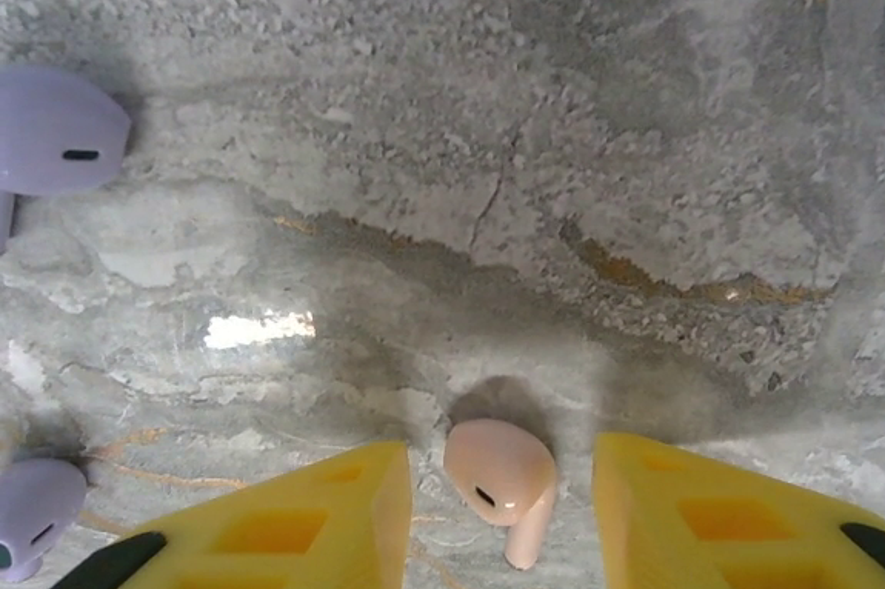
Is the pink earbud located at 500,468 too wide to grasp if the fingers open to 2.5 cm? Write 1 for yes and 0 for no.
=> 0
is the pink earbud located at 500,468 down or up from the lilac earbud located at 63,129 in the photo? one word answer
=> down
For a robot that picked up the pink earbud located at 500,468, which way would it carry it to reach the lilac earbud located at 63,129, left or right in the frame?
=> left
